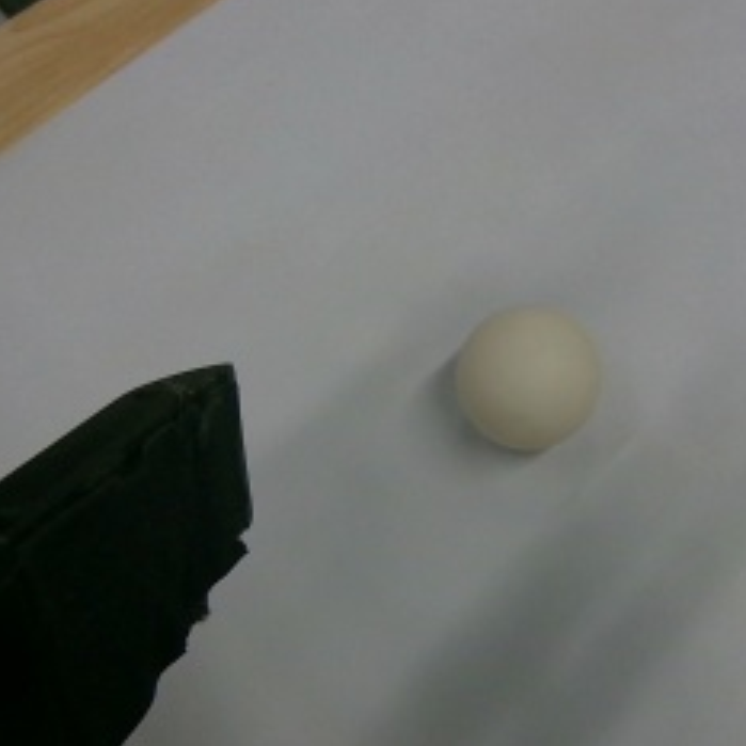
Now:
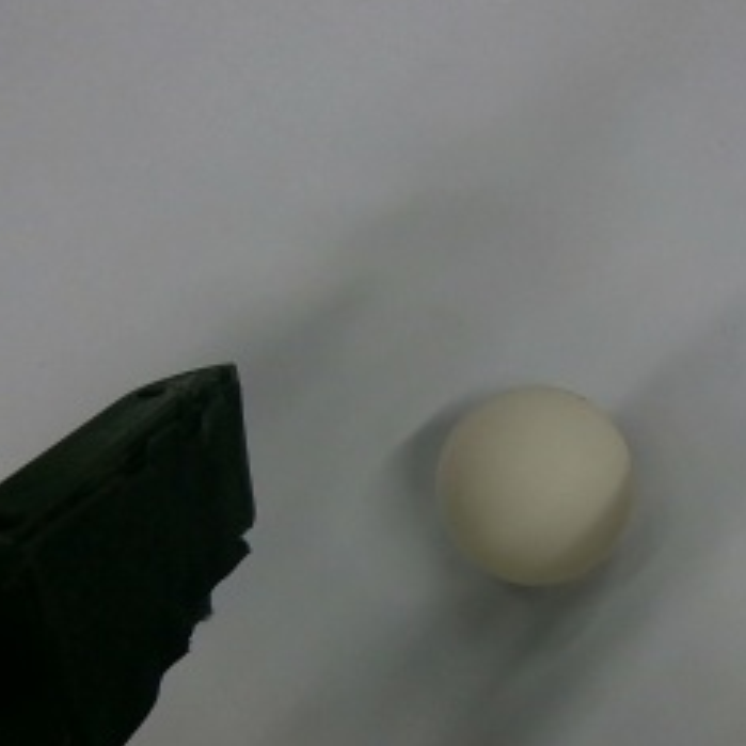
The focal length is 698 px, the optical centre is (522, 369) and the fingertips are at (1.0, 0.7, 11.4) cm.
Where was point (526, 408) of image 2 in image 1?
[520, 318]
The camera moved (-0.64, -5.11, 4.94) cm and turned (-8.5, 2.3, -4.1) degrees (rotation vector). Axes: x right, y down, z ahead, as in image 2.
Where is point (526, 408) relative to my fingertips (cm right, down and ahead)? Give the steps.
Match in image 1: (520, 318)
Lens distortion: small
Without the rotation = (520, 318) rotated by (8.5, -2.3, 4.1) degrees = (499, 211)
Disparity in y = 211 - 408 = -197 px
Pixels from centre = 211 - 369 = -158 px
Depth = (focal length · move down - pixels from centre · move ahead) / disparity = (698 · (-5.11) - (-158) · 4.94) / (-197) = (-3566.78 - (-780.52)) / (-197) = -2786.26 / (-197) = 14.1 cm
Right of the camera = (x - centre x) · depth / focal length = (526 - 522) · 14.1 / 698 = 0.1 cm
Down from the camera = (y - centre y) · depth / focal length = (408 - 369) · 14.1 / 698 = 0.8 cm
Offset = (right, down, depth) - fingertips = (0.1, 0.8, 14.1) - (1.0, 0.7, 11.4) = (-0.9, 0.1, 2.7) cm
Would the fingertips close on that exact spot? no
